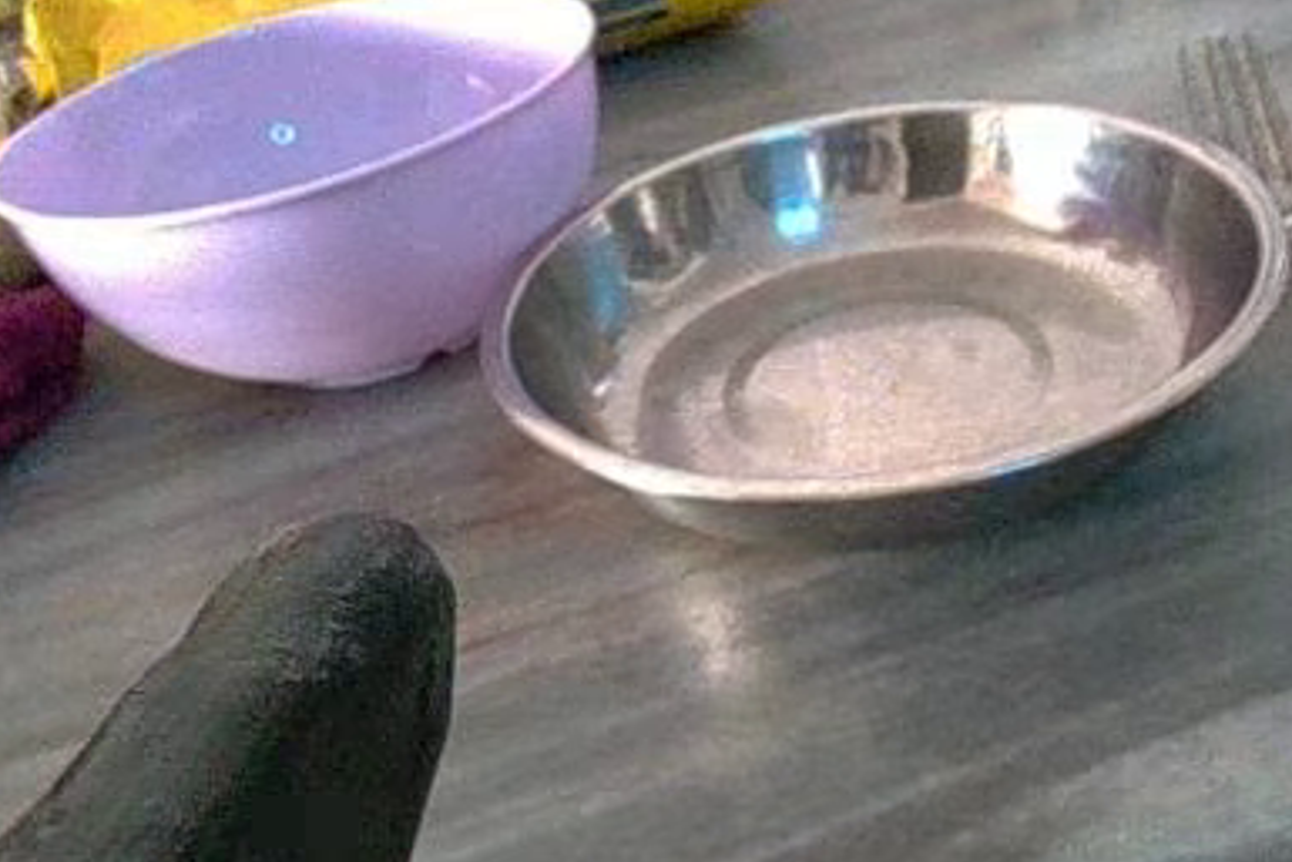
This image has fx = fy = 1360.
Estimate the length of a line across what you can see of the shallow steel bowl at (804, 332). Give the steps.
True size ≈ 14.4 cm
Edges: (489, 368), (1282, 280)
Size in pixels = √((1282 - 489)² + (368 - 280)²) = 798 px
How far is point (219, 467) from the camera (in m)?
0.299
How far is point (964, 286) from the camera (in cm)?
29.5
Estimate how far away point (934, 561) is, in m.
0.233
